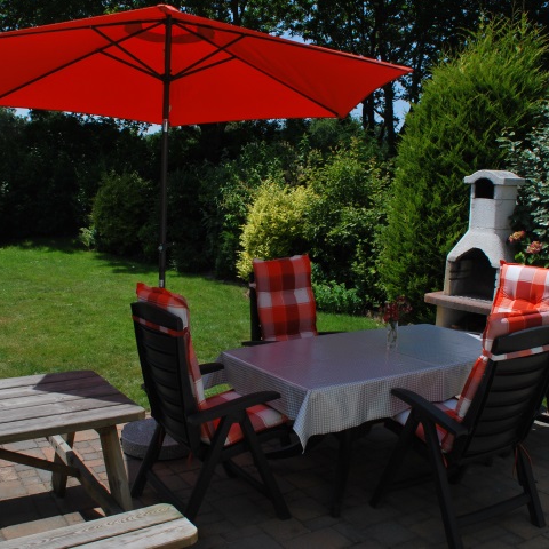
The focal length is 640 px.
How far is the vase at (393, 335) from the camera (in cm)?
388.3
